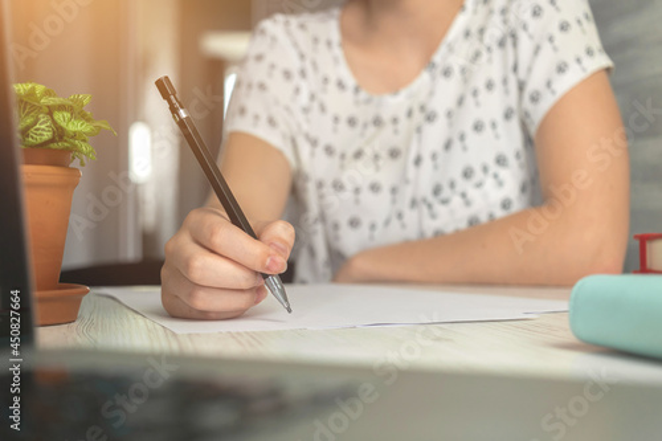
Prompt: In this picture, how far from the camera is the short sleeve at (265,89) (millimeters)? Return JSON.
Response: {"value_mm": 1209}

Prompt: How wide does the hand have to open to take the pen (millimeters)? Return JSON.
Response: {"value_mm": 8}

Prompt: Length of the pen (millimeters)? Return JSON.
Response: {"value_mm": 155}

Prompt: What is the real-world size of the sheet of white paper at (344,307) at its longest (millimeters)? Return JSON.
Response: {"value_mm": 295}

Prompt: How far back from the lens is the pen (millimeters)? Return JSON.
Response: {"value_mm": 589}

Prompt: Guess how far the sheet of white paper at (344,307) is from the lens. Use millimeters. Return JSON.
Response: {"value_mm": 634}

